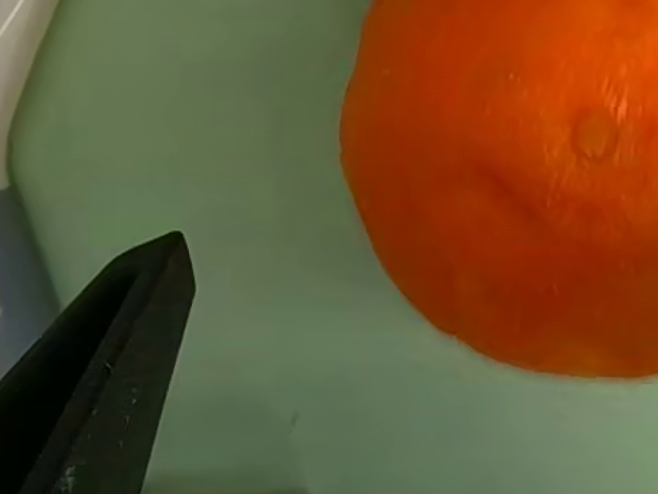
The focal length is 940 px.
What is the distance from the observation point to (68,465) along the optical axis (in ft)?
0.299

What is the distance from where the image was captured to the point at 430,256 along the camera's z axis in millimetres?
121

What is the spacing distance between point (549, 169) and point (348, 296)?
0.093m

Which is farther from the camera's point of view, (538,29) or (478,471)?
(478,471)

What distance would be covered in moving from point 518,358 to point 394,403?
0.258 feet

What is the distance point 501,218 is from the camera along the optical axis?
0.370 ft

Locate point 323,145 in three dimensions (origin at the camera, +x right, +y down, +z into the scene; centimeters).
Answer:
(0.0, -2.0, 19.1)

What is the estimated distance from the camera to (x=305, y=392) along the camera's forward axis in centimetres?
20.2

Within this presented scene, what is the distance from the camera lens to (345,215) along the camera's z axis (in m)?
0.193

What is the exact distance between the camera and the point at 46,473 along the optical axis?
3.52 inches

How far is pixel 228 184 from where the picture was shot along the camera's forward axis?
0.196 metres

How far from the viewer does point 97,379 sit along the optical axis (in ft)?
0.333

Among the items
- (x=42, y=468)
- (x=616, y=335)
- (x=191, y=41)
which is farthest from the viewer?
(x=191, y=41)

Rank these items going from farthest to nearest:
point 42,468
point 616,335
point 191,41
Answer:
1. point 191,41
2. point 616,335
3. point 42,468

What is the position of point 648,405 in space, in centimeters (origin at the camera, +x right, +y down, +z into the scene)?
(6.8, 3.3, 19.0)

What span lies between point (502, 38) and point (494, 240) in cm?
2.4

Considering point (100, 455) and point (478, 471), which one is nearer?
point (100, 455)

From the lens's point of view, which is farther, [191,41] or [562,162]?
[191,41]

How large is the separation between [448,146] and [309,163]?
80 millimetres

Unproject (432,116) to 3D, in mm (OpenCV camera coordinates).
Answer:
(13, -16, 115)

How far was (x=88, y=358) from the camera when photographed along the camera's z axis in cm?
10.7

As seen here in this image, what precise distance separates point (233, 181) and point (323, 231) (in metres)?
0.021

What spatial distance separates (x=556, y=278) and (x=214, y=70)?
0.101 meters
